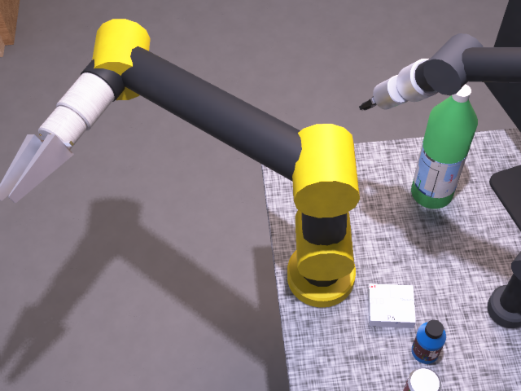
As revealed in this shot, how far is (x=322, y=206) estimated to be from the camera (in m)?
1.10

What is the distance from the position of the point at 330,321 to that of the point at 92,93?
23.68 inches

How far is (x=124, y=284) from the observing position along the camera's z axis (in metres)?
2.19

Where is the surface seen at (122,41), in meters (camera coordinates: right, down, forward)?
(-0.244, -0.272, 1.276)

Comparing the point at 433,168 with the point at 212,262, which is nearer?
the point at 433,168

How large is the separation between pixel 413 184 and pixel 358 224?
14.3 cm

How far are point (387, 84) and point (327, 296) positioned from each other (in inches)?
17.66

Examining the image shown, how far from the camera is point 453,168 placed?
137.9 cm

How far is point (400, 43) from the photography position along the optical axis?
9.023ft

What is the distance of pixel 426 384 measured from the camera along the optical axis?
1146 mm

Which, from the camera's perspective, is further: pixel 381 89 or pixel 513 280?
pixel 513 280

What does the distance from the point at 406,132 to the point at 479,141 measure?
3.014 ft

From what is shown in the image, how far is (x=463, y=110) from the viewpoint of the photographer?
1.28m

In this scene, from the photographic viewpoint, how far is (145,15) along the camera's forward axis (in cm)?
287.9

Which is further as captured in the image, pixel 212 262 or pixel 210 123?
pixel 212 262

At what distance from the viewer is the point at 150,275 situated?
7.251ft

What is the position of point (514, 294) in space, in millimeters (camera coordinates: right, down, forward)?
(448, 174, 1269)

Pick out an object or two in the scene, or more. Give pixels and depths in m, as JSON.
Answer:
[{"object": "bottle", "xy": [444, 150], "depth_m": 1.335}]
